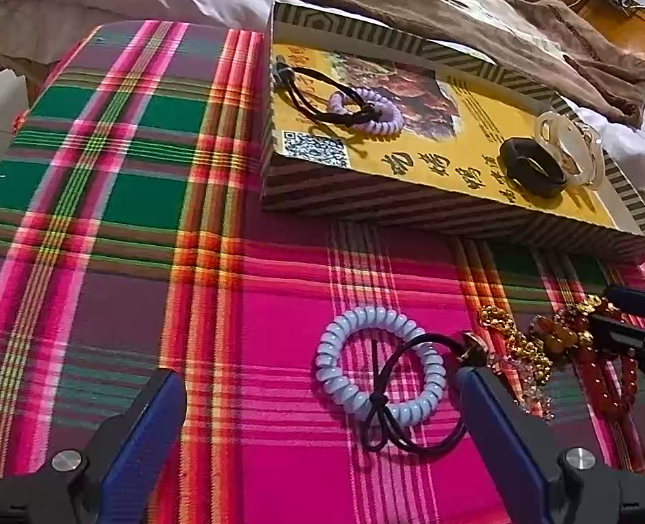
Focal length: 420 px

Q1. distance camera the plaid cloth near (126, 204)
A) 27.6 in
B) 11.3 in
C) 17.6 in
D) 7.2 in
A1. D

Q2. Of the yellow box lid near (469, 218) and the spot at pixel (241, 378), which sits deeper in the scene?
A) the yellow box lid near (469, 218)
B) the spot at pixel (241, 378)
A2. A

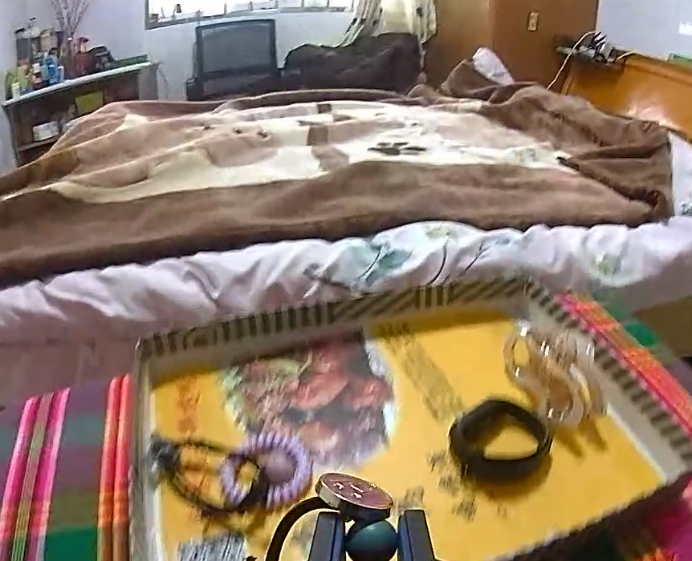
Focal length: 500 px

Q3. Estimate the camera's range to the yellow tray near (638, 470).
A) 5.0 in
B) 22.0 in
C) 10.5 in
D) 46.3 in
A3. C

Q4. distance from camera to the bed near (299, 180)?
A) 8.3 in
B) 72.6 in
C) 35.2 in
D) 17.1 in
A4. C

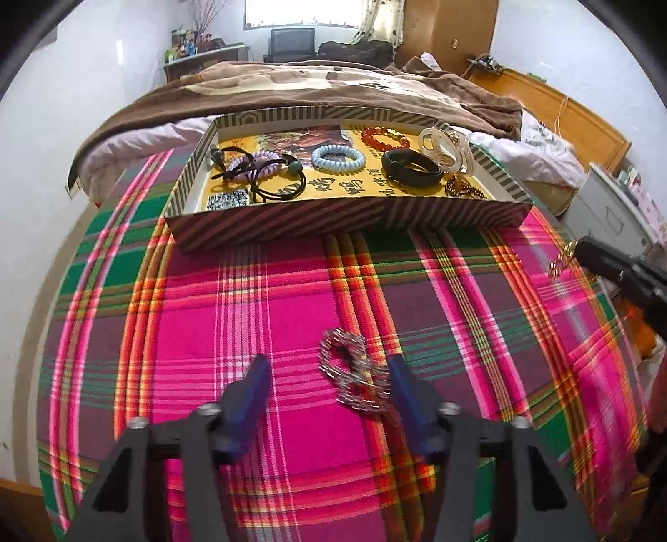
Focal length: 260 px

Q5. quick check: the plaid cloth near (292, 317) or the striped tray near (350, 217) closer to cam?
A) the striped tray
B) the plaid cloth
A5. B

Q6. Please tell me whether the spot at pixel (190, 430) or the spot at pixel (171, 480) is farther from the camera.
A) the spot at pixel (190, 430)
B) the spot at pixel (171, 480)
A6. B

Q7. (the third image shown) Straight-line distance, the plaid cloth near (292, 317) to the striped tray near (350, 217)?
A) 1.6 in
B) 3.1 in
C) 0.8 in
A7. B

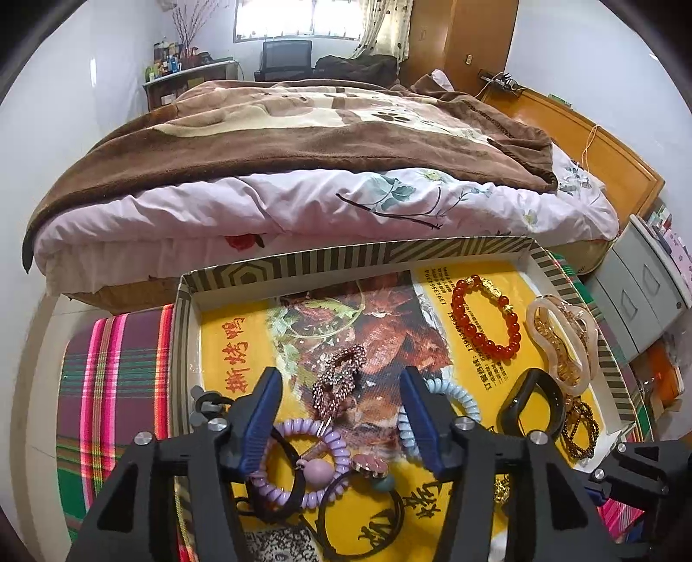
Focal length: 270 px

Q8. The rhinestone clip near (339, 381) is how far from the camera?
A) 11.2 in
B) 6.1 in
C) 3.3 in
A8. B

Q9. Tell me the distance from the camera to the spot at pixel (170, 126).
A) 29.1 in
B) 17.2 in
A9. B

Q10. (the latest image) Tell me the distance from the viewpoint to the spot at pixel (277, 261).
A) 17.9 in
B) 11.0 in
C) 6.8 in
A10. C

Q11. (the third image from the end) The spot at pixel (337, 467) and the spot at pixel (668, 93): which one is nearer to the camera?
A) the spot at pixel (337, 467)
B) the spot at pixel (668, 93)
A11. A

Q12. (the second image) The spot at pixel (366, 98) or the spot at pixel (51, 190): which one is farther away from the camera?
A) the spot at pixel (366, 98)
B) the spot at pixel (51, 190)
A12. A

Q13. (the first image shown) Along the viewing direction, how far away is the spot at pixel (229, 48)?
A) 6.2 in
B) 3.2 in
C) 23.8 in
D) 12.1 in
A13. D

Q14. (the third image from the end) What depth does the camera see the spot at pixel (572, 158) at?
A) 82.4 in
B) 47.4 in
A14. B

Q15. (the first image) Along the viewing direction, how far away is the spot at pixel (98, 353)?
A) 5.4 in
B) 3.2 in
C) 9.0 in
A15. A

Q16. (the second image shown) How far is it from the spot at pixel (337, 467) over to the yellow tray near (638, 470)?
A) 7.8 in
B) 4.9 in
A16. A

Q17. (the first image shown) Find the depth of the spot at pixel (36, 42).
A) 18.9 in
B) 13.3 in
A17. A

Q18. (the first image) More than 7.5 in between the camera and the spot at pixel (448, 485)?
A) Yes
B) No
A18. B

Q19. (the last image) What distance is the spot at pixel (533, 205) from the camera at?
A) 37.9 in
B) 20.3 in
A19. B

